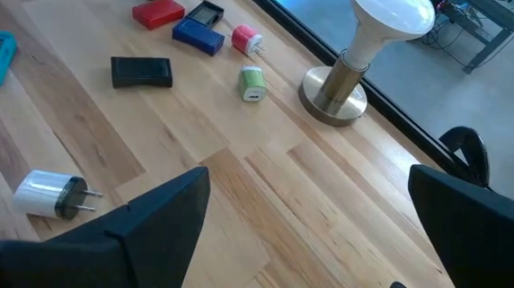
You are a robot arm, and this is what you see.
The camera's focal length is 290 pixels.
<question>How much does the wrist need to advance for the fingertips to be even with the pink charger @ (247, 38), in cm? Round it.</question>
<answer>33 cm.</answer>
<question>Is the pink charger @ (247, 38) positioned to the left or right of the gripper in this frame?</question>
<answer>Left.</answer>
